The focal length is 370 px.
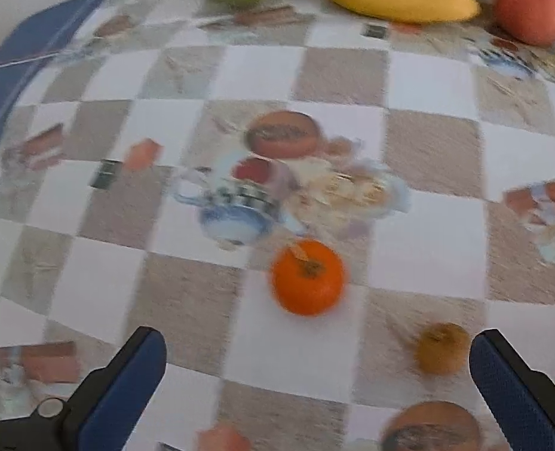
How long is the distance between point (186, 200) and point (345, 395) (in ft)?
0.488

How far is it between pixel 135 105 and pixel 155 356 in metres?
0.237

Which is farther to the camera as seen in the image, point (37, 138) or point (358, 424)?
point (37, 138)

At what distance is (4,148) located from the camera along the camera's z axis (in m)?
0.300

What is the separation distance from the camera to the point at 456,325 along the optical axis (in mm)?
153

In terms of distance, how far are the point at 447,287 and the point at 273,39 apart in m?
0.236

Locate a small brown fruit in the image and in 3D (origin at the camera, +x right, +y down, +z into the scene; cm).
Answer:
(440, 349), at (7.2, 5.6, 14.5)

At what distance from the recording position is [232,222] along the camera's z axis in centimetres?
21.6

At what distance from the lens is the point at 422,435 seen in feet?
0.484

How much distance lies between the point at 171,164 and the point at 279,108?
3.33 inches

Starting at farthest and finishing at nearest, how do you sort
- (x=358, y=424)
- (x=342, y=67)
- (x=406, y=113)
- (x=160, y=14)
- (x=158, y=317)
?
(x=160, y=14), (x=342, y=67), (x=406, y=113), (x=158, y=317), (x=358, y=424)

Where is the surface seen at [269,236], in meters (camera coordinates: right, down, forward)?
(-0.004, 0.006, 0.208)

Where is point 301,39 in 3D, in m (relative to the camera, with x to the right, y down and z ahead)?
(0.017, -0.153, 0.275)

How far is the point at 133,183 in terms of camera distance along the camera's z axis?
0.799 feet

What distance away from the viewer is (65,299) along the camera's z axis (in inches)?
8.43

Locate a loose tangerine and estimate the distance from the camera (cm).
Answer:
[306,286], 16.2 cm

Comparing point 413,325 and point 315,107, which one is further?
point 315,107

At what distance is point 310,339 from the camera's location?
17.9cm

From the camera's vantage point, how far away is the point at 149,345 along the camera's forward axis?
0.323 ft
